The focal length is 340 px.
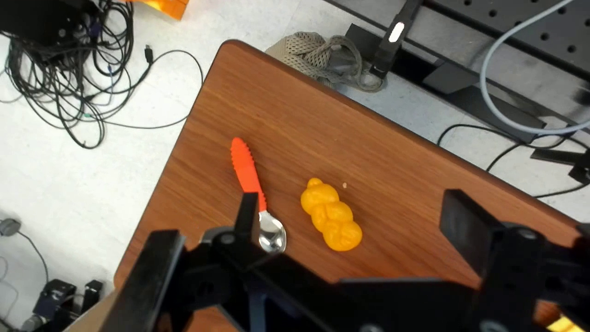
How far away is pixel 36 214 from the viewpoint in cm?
166.3

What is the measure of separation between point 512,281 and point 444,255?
0.913 ft

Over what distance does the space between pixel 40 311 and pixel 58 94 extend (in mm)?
1063

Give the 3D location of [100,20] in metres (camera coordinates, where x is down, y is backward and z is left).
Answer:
(-0.624, -1.438, 0.829)

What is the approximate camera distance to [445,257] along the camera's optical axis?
340mm

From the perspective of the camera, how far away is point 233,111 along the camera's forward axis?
14.79 inches

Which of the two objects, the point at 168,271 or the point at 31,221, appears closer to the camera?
the point at 168,271

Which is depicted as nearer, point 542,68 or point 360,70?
point 542,68

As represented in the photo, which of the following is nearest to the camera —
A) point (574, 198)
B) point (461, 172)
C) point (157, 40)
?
point (461, 172)

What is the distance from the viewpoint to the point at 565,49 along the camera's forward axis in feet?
1.029

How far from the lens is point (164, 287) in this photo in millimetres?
90

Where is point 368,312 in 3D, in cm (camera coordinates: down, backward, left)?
(3.1, -7.3, -1.6)

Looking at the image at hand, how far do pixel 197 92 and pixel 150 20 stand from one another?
358mm

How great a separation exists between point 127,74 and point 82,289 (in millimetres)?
1062

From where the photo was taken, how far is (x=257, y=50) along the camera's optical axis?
36.8 cm

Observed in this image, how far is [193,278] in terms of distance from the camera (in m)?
0.109

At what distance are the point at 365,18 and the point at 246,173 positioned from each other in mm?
212

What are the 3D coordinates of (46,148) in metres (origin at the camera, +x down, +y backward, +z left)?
(-0.088, -1.599, 1.177)

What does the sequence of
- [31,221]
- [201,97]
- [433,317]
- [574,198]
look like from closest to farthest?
[433,317]
[201,97]
[574,198]
[31,221]

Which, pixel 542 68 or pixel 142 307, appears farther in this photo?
pixel 542 68

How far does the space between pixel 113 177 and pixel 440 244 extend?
60.40 inches

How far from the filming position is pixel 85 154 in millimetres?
1548

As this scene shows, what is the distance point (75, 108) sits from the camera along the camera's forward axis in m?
1.534
